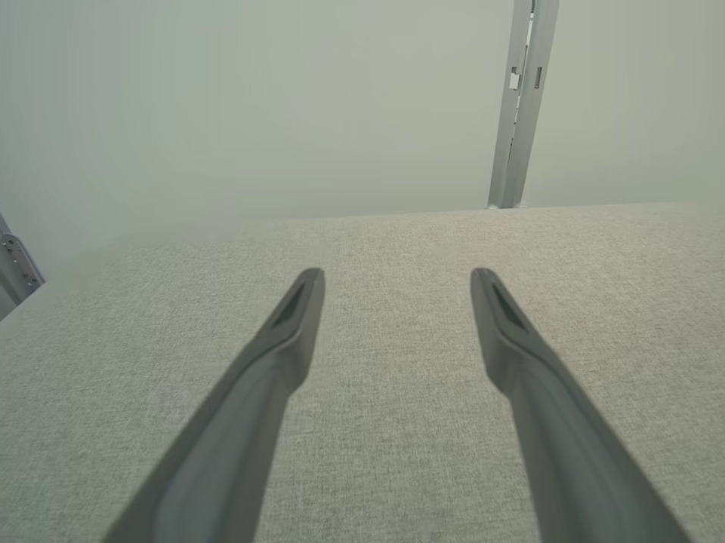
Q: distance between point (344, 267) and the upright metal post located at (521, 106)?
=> around 53.6 centimeters
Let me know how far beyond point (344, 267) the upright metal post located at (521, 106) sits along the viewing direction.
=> around 31.6 centimeters
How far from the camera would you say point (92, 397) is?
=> around 23.9 centimeters
